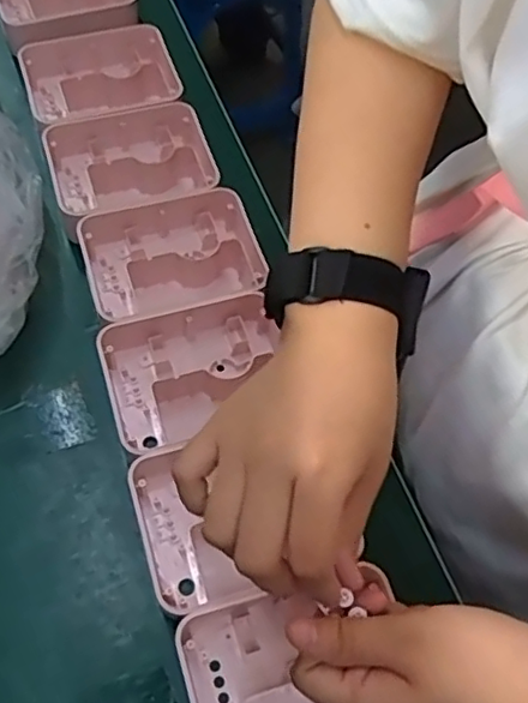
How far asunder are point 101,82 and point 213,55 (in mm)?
1144

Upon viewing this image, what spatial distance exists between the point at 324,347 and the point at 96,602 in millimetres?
239

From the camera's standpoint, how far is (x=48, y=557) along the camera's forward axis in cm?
43.6

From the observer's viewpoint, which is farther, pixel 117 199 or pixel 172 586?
pixel 117 199

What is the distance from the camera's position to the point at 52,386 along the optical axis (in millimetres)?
486

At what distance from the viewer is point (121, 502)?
17.97 inches

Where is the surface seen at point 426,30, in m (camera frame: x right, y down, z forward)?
(0.068, -0.136, 0.299)

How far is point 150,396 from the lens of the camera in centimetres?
48.2

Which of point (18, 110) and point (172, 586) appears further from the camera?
point (18, 110)

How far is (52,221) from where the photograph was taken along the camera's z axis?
21.69 inches

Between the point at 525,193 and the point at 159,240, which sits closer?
the point at 525,193

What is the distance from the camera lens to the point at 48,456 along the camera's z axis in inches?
18.30

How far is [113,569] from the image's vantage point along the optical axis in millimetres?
435

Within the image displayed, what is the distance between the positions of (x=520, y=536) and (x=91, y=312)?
1.097ft

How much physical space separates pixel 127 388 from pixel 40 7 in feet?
1.250

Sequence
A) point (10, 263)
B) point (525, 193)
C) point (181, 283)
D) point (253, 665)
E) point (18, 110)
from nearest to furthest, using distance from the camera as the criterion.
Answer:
point (525, 193), point (253, 665), point (10, 263), point (181, 283), point (18, 110)

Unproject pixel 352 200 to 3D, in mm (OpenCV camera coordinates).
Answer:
(38, -67, 312)

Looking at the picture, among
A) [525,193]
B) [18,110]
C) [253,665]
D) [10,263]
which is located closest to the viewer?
[525,193]

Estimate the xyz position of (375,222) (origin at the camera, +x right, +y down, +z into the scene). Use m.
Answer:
(0.048, -0.057, 0.309)

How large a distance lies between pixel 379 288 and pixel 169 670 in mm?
264

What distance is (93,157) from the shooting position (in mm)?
583

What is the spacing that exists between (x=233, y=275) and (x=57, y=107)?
0.773 feet

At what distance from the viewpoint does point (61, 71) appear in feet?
2.000
